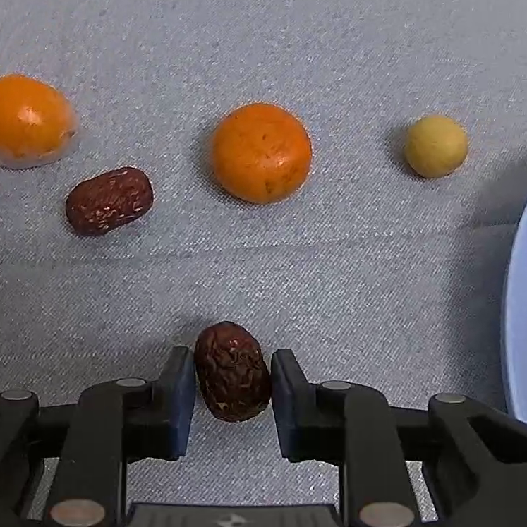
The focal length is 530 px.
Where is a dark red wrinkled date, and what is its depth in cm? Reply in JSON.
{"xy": [108, 200], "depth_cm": 18.9}
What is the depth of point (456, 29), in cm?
25.3
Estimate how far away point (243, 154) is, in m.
0.188
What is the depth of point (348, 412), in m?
0.094
